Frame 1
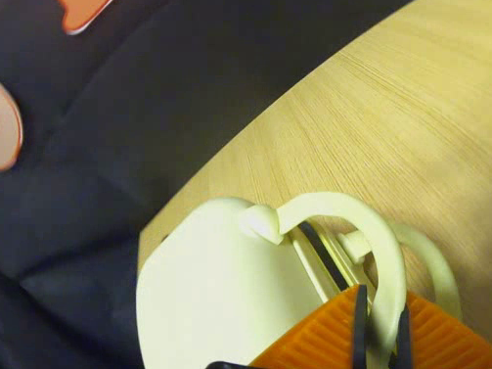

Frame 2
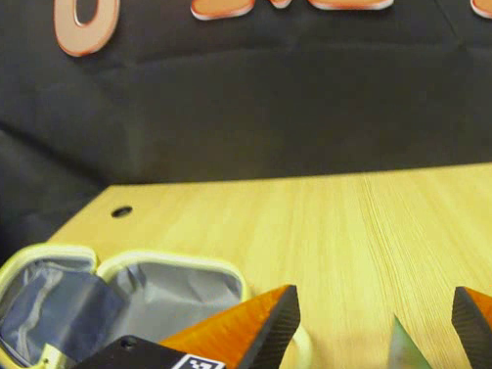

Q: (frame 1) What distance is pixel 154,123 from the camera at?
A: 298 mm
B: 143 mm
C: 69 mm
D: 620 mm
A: D
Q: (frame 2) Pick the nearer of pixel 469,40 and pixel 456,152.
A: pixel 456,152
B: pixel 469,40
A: B
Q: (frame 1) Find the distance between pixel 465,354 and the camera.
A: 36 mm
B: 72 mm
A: B
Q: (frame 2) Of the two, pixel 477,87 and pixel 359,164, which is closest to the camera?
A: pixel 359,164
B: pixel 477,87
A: B
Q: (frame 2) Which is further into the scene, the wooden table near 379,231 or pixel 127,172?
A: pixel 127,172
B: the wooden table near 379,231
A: A
